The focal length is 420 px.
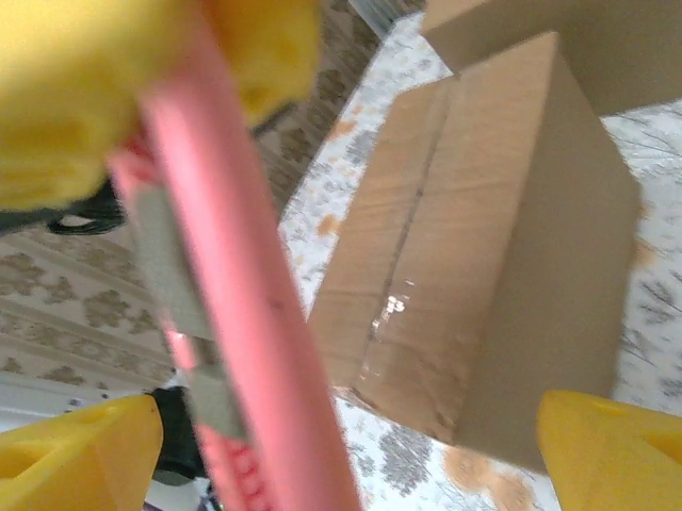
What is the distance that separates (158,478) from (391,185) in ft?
1.214

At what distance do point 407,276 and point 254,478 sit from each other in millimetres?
178

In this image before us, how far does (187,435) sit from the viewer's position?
0.420m

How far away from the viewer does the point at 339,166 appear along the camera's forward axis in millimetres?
687

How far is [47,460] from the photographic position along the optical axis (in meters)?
0.068

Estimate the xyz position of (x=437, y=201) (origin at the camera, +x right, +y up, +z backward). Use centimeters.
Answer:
(5.4, 3.1, -24.3)

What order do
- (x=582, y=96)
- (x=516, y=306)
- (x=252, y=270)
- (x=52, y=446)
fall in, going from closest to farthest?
(x=252, y=270) → (x=52, y=446) → (x=516, y=306) → (x=582, y=96)

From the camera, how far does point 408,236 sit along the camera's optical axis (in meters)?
0.248

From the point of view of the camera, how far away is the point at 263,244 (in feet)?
0.164

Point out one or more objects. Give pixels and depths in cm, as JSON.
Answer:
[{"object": "cardboard box", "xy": [501, 245], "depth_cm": 19.8}]

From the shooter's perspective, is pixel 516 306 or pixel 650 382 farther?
pixel 650 382

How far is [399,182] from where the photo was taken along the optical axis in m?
0.279

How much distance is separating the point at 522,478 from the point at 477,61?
13.55 inches

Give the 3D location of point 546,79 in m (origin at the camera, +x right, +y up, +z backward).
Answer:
(0.111, 0.097, -0.227)

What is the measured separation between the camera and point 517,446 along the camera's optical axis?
20.0cm

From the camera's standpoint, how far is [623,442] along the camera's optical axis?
0.070 metres

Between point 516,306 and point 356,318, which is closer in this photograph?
point 516,306

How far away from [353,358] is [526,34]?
292 mm
